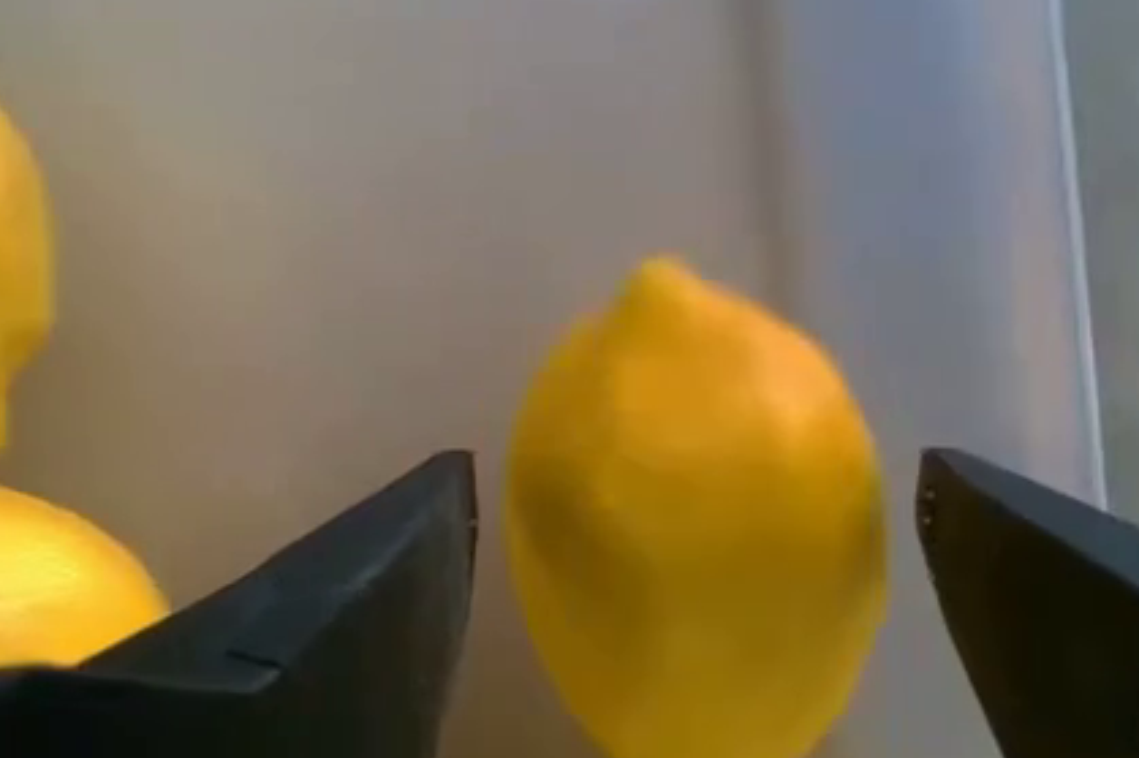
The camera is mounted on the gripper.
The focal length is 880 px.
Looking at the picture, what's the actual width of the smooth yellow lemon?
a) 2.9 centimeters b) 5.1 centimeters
b
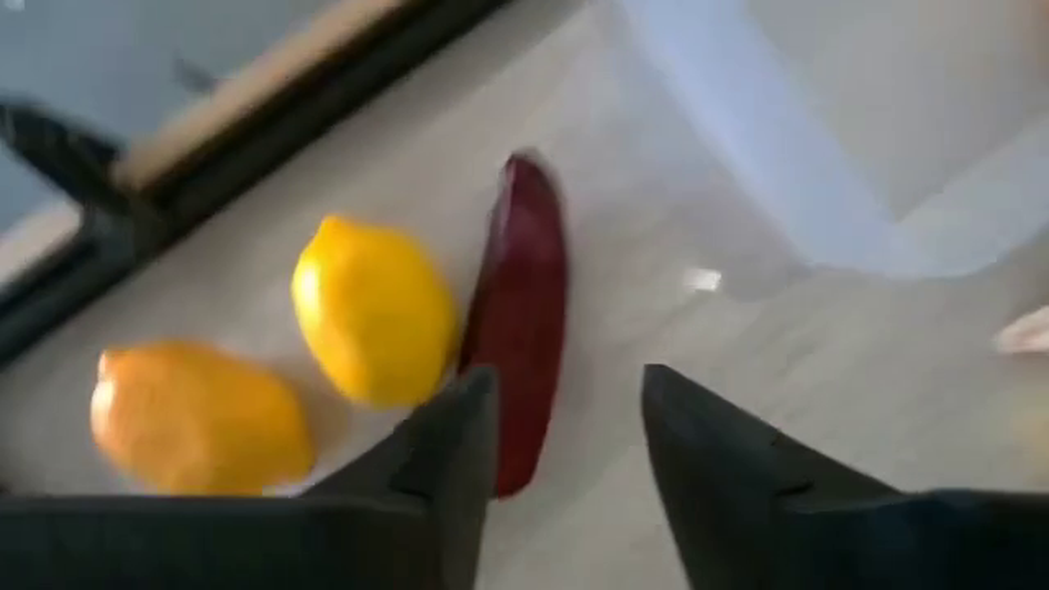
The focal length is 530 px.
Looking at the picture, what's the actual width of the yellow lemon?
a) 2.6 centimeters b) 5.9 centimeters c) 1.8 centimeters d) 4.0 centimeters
b
